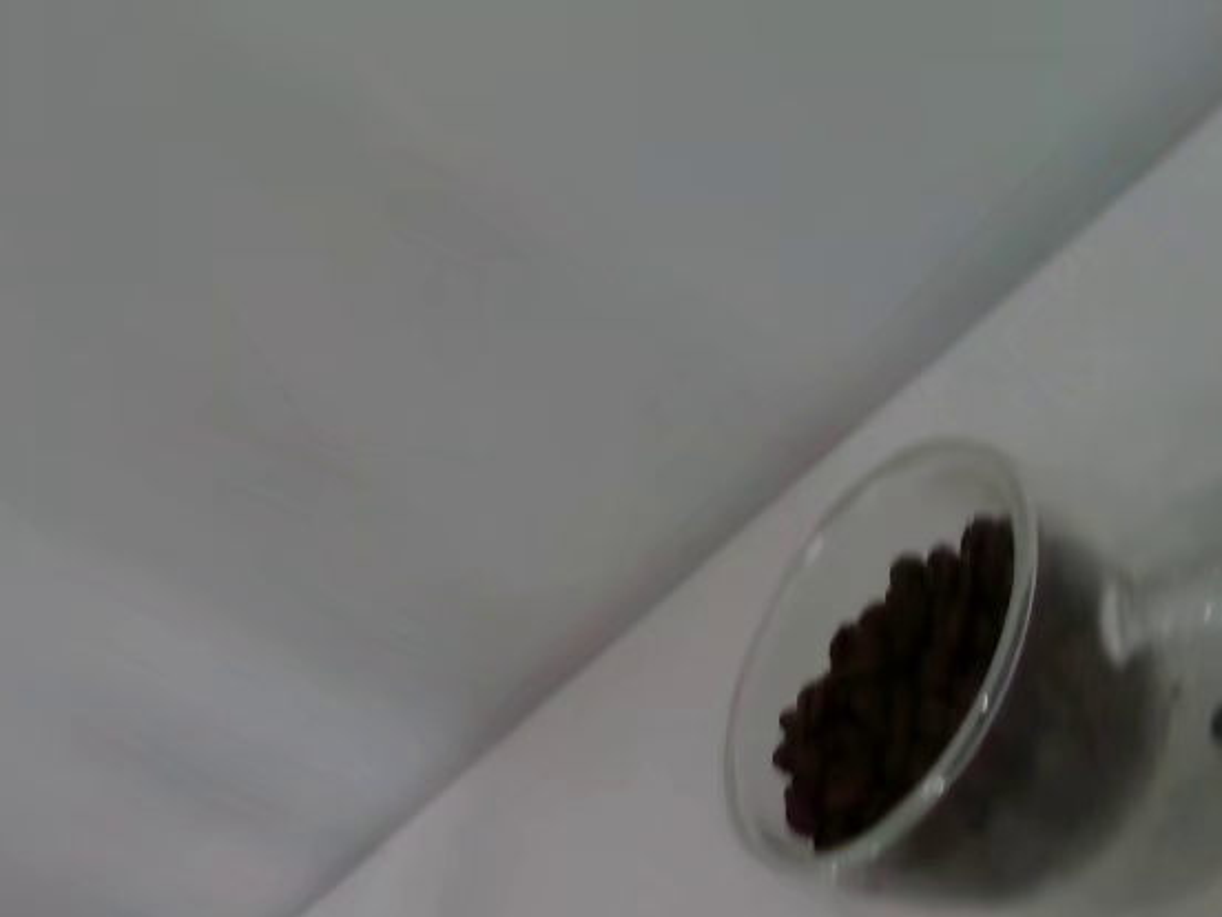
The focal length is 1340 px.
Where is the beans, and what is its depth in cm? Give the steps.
Position in the image: (904, 676)
Edge pixels: (797, 832), (1000, 520)
Apparent span = √((1000 − 797)² + (832 − 520)²) = 372 px
True span ≈ 6.8 cm
Depth = focal length × true span / apparent span = 1340 × 6.8 / 372 = 24.5 cm
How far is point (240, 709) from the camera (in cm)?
65.4
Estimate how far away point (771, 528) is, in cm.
49.6
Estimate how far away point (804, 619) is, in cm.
27.4
